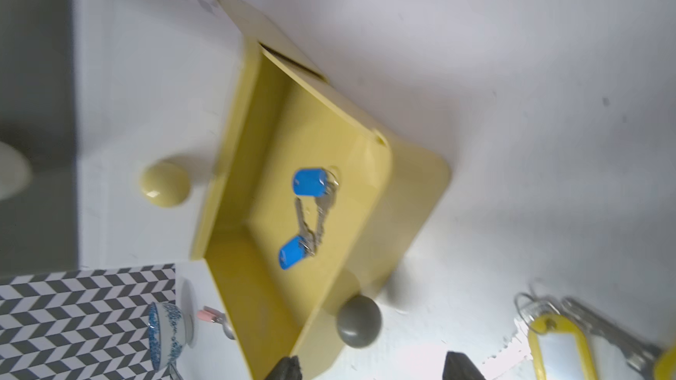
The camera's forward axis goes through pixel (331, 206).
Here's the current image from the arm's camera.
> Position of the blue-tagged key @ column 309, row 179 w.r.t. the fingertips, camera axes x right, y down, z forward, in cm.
(-3.3, -7.6, 12.2)
